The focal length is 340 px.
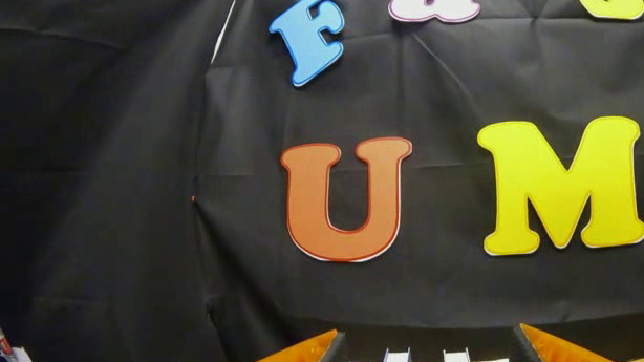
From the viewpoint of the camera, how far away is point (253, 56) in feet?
2.769

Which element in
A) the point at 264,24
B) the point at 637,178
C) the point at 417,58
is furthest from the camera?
the point at 264,24

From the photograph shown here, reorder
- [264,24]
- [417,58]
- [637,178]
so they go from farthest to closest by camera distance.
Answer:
[264,24]
[417,58]
[637,178]

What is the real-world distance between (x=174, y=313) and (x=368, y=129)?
2.265 ft

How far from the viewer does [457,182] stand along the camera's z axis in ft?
1.988

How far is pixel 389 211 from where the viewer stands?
0.661m

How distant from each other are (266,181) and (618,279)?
2.652 ft

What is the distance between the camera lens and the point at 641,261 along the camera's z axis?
1.324ft

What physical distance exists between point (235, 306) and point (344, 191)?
454mm

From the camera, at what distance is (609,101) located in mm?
463

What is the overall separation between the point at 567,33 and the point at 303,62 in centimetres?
63.6

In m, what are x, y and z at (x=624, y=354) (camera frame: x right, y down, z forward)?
(0.591, 0.432, 0.383)

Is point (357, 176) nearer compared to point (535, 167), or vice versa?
point (535, 167)

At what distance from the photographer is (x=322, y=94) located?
748mm

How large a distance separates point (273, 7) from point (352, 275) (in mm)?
847

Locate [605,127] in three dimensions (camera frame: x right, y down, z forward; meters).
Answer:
(0.539, -0.131, 0.464)

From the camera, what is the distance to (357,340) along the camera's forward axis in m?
0.652

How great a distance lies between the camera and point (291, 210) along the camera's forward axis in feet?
2.451

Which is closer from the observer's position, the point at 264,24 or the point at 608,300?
the point at 608,300

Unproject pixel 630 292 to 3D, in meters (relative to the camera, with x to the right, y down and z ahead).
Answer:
(0.587, 0.260, 0.405)

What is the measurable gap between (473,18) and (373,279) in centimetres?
70.8

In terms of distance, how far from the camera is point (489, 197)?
0.571 meters

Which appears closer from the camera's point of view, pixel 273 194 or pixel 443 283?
pixel 443 283
